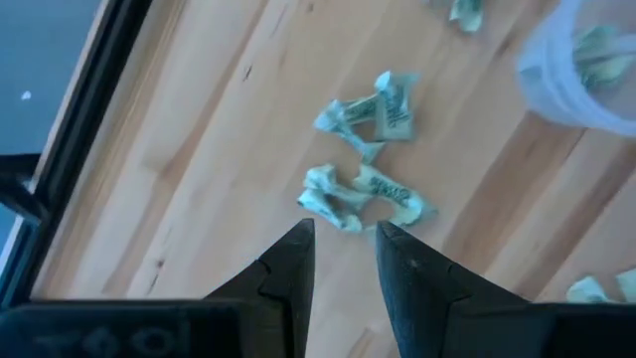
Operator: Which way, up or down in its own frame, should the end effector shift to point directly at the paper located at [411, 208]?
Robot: Move the gripper down.
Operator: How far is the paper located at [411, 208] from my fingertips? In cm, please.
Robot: Looks like 15.6 centimetres.
